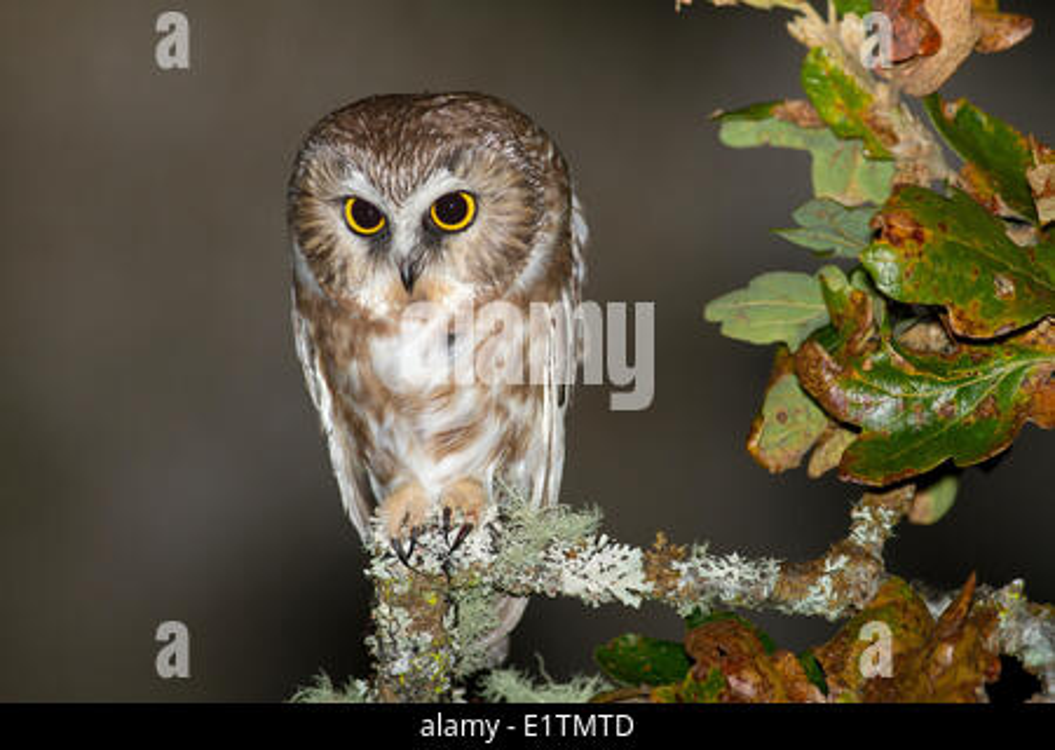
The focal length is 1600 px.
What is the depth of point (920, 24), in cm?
44.7
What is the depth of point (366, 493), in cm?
72.4
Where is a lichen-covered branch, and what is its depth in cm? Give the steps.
Position in the image: (589, 573)
Edges: (373, 610), (880, 549)
Apparent size = sqrt((880 - 373)**2 + (610 - 549)**2) = 511 px
Real size ~ 16.5 cm
Depth = focal length * real size / apparent size = 1600 * 16.5 / 511 = 51.7 cm
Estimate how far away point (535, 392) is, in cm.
66.2
